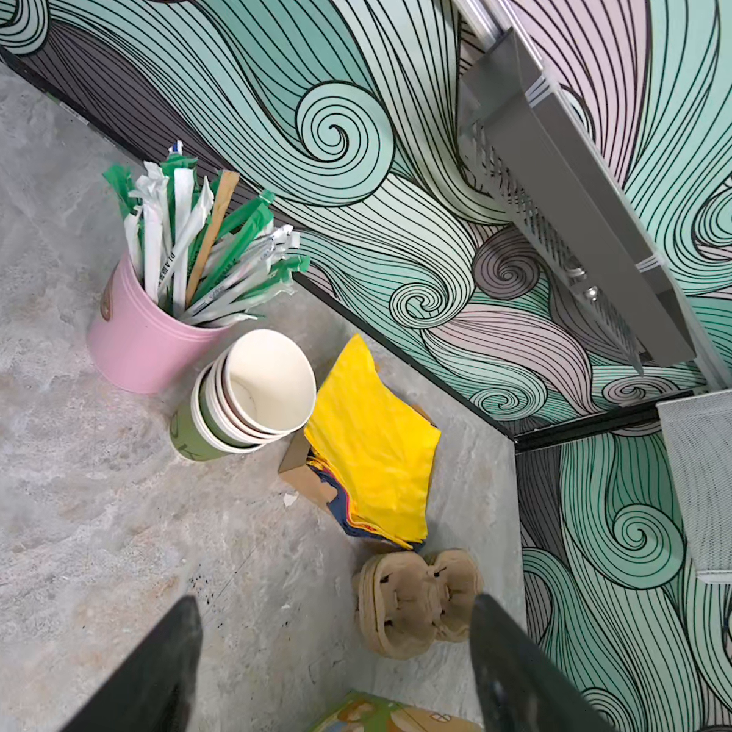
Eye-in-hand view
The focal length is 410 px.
To line the gripper up with the pink cup at (143, 346), it needs to move 17 cm left.
The fingertips would come level with the pink cup at (143, 346) after a forward move of 27 cm.
